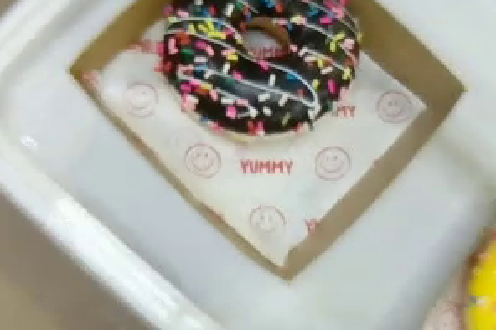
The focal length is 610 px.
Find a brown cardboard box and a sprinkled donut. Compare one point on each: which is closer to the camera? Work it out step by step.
Brown cardboard box: at (391, 46), depth ≈ 29.5 cm
Sprinkled donut: at (245, 96), depth ≈ 26.0 cm
Comparison: 26.0 < 29.5
Answer: sprinkled donut
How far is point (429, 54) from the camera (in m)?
0.28
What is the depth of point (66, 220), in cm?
26.0
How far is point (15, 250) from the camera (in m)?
0.28
